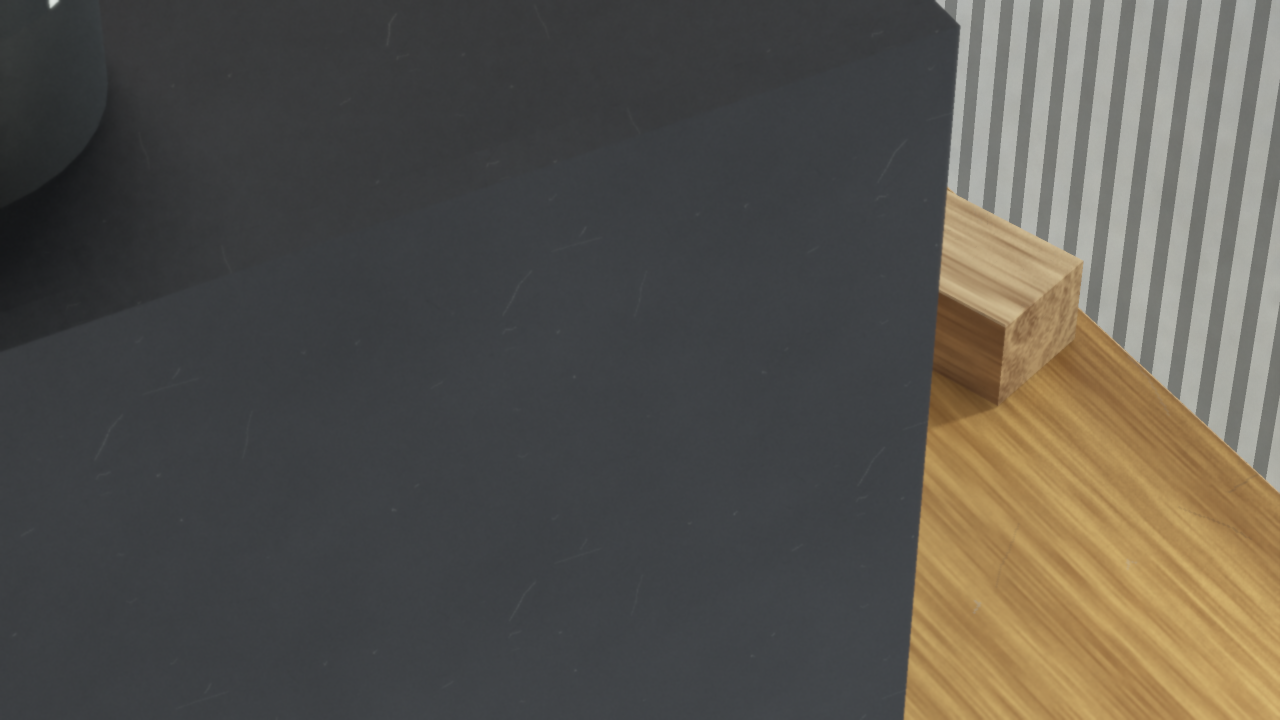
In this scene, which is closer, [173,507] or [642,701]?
[173,507]

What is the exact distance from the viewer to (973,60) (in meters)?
1.912

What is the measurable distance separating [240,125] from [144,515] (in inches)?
3.29

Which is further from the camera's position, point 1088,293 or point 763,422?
point 1088,293

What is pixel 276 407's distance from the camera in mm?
781

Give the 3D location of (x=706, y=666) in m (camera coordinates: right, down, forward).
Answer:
(0.016, 0.074, 0.907)

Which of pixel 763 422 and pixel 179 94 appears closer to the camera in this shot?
pixel 179 94

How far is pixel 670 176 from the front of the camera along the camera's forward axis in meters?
0.798

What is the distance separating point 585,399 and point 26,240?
134 mm

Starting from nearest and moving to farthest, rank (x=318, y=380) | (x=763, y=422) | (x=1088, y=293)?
(x=318, y=380), (x=763, y=422), (x=1088, y=293)

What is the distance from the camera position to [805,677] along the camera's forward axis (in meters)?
0.930

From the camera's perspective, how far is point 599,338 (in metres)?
0.817

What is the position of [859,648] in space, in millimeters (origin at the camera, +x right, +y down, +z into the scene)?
(54, 71, 934)

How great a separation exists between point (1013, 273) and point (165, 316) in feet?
1.608

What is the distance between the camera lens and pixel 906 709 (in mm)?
1100

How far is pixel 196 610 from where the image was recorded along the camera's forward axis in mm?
806

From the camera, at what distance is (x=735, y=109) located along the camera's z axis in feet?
2.608

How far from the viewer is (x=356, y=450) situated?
801 millimetres

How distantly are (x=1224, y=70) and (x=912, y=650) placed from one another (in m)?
0.671

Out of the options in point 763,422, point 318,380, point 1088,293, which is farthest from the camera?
point 1088,293

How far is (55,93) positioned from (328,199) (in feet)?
0.193

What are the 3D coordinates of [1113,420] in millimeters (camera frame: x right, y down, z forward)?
(149, 19, 1192)

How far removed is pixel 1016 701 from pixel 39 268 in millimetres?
434
